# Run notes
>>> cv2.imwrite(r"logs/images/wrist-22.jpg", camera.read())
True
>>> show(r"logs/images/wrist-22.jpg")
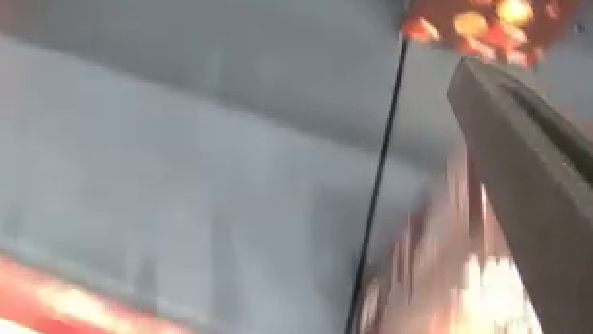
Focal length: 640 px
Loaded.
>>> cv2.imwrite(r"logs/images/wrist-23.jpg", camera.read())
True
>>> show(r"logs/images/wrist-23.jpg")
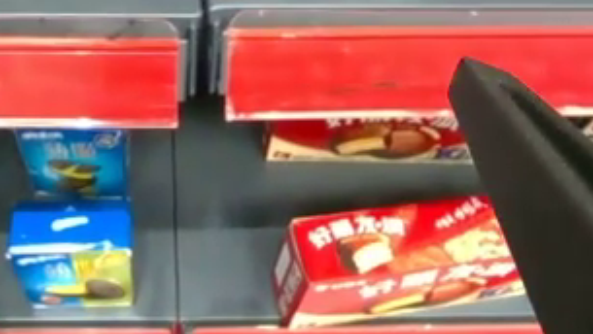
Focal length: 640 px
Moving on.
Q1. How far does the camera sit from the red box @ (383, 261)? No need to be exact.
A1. roughly 0.55 meters

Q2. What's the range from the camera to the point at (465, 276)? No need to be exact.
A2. roughly 0.59 meters

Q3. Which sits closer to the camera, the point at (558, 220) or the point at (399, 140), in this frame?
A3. the point at (558, 220)

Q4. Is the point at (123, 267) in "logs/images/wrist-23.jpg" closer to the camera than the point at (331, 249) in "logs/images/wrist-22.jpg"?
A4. nope

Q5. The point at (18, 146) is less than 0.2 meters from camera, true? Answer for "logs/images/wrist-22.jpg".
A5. nope

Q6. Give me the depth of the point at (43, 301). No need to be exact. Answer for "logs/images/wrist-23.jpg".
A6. roughly 0.56 meters

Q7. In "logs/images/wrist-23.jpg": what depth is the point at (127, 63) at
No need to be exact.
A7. roughly 0.25 meters

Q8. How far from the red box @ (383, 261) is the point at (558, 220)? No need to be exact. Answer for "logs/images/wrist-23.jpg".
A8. roughly 0.46 meters

